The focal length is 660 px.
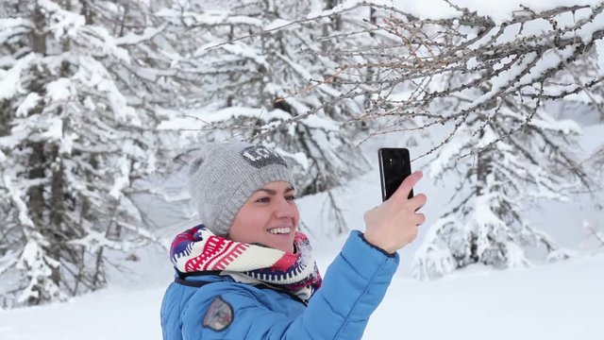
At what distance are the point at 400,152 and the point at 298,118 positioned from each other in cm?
56

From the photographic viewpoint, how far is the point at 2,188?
1116 centimetres

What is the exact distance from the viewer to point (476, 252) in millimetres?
10539

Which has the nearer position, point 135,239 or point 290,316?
point 290,316

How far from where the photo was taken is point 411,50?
6.07ft

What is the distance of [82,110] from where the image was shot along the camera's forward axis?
38.2 feet

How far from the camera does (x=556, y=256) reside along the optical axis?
1029cm

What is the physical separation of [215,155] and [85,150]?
34.3ft

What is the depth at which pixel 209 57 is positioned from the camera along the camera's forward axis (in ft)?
42.8

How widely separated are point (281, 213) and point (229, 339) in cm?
63

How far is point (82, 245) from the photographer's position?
1249cm

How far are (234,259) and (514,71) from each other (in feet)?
3.58

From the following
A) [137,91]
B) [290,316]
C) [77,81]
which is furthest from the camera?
[137,91]

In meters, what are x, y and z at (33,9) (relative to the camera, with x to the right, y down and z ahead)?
(-4.97, -2.96, 12.13)

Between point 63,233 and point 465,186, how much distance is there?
29.6 ft

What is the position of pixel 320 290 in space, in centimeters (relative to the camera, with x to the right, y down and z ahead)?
(5, 31, 169)

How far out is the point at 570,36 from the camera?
1.99 meters

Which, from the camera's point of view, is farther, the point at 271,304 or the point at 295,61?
the point at 295,61

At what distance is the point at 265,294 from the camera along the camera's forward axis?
207cm

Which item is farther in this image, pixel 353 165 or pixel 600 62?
pixel 353 165

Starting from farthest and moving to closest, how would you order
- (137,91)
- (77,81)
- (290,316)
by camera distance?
(137,91), (77,81), (290,316)

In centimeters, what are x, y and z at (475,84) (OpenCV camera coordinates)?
(56, -27, 211)

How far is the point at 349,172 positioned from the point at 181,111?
4.19 meters
